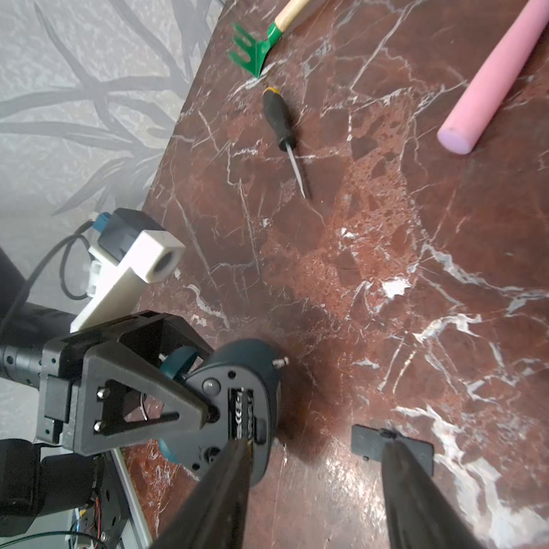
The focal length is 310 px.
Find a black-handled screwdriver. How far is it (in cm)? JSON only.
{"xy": [275, 109], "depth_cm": 34.7}
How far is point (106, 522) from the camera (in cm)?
37.8
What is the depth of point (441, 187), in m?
0.23
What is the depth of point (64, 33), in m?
0.50
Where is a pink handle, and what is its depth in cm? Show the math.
Position in the image: (467, 121)
Edge pixels: (484, 62), (513, 81)
Size in pixels = √((513 - 484)² + (81 - 62)²) = 35 px
Real size ≈ 2.2 cm
Depth = focal length × real size / size in pixels = 310 × 2.2 / 35 = 19.5 cm
